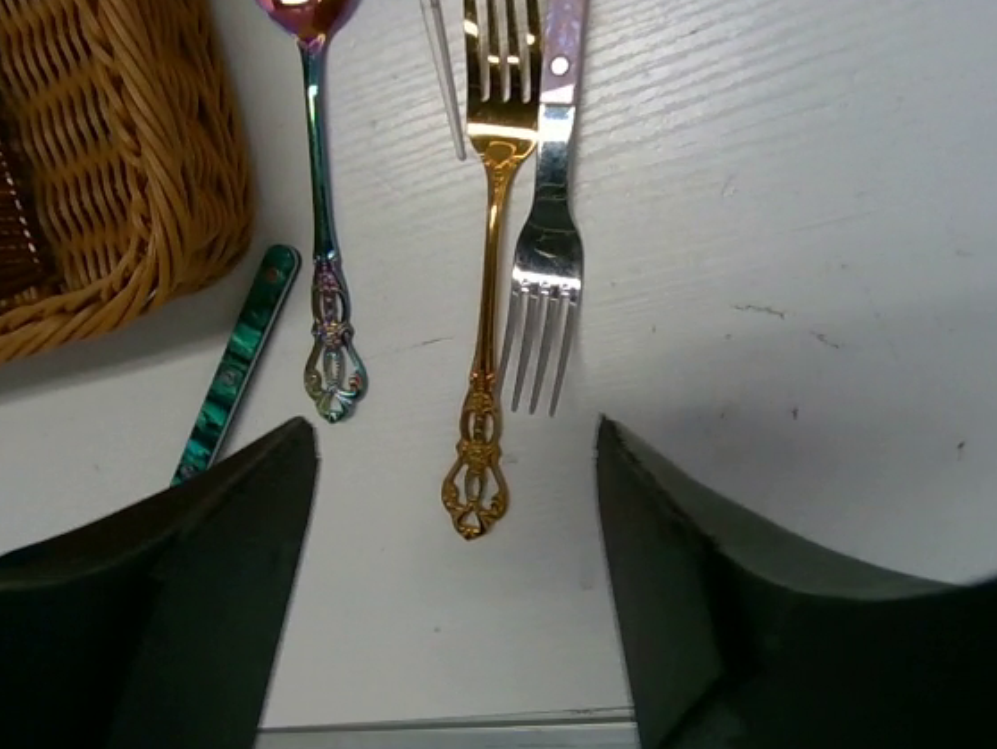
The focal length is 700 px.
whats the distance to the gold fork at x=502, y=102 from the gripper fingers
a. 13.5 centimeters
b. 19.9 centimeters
a
